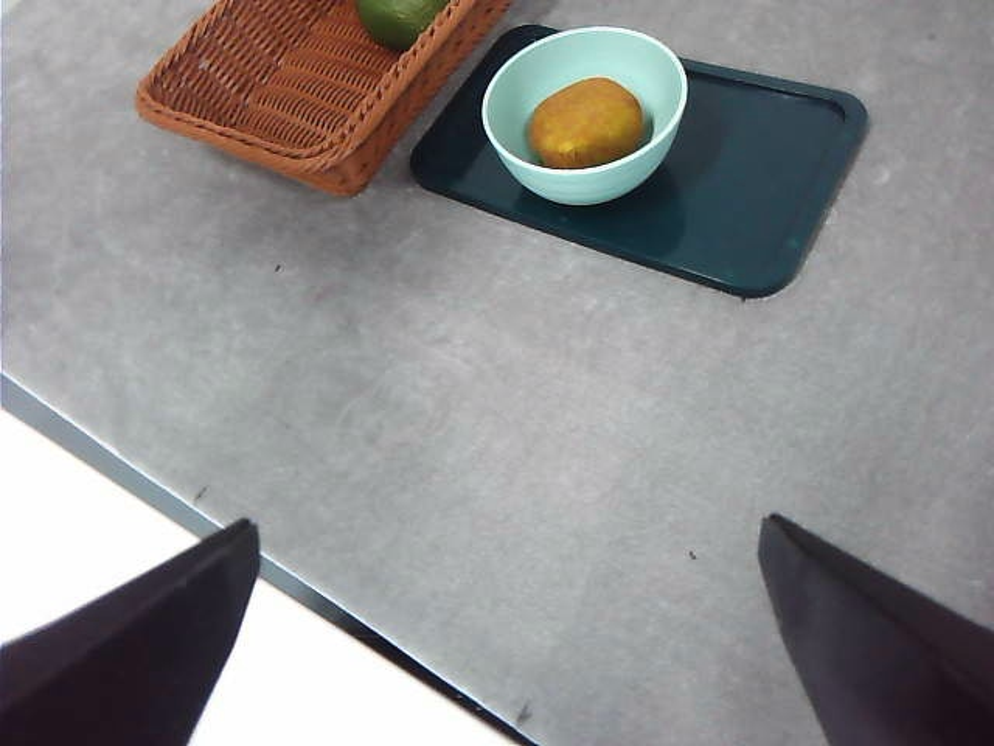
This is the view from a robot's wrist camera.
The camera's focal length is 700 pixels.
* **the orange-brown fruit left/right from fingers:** 4.7 cm right
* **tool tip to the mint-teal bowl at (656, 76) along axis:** 35.8 cm
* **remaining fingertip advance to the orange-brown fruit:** 34.4 cm
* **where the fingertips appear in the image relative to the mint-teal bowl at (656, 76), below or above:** below
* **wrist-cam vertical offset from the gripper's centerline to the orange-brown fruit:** 5.8 cm up
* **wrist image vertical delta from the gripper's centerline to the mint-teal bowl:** 8.4 cm up
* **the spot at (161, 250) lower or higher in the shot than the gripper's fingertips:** higher
